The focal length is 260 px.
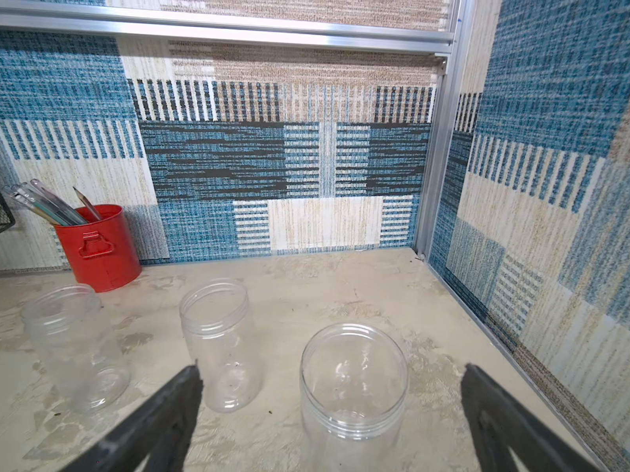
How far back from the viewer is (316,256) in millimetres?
568

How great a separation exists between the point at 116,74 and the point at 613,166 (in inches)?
27.10

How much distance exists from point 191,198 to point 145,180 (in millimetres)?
83

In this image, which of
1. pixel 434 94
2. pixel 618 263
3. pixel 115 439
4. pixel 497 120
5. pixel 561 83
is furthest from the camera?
pixel 434 94

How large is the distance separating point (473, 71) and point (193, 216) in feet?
1.91

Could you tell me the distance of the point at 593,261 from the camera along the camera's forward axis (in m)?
0.27

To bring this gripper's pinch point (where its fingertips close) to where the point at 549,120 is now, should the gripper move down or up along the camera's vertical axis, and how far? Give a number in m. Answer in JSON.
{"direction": "up", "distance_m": 0.183}

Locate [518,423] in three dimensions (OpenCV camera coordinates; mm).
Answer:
(53, 46, 66)

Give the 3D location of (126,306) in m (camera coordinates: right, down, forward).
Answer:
(-0.297, 0.104, 0.444)

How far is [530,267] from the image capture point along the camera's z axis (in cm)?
34.7

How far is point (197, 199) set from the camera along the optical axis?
0.55 meters

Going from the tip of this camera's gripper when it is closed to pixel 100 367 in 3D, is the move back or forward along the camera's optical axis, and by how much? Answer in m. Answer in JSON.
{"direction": "forward", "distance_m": 0.202}

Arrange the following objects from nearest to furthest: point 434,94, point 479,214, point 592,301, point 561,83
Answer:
point 592,301
point 561,83
point 479,214
point 434,94

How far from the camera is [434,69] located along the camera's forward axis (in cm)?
49.6

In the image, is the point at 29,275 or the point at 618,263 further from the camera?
the point at 29,275

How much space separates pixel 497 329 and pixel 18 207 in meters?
0.86

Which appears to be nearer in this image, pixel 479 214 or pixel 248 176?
pixel 479 214

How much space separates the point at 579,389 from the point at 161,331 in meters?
0.54

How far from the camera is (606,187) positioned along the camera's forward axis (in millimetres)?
255

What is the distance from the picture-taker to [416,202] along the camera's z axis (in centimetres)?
59.9

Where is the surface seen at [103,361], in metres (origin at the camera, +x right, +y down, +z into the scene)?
(-0.223, 0.124, 0.297)

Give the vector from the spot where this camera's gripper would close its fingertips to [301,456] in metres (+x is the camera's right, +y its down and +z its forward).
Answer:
(-0.018, 0.145, 0.158)

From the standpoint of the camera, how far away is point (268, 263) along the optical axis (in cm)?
54.9

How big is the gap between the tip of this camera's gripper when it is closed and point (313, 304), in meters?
0.35

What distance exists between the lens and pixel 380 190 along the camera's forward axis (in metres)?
0.58

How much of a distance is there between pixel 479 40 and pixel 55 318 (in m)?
0.65
